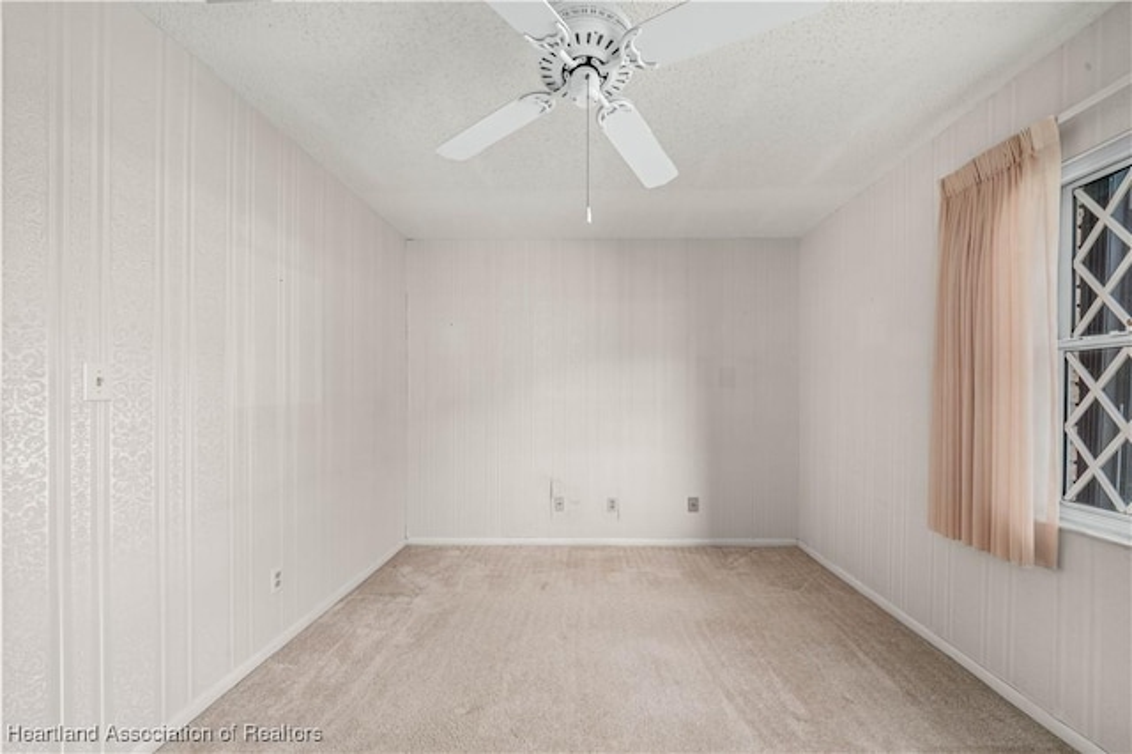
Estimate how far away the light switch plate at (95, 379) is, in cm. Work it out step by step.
Opposite edges: (94, 362), (95, 401)
Actual size ≈ 11.1 cm
Apparent size = √((95 - 94)² + (401 - 362)²) = 39 px
Focal length ≈ 520 px
Distance = focal length · actual size / apparent size = 520 · 11.1 / 39 = 148.0 cm
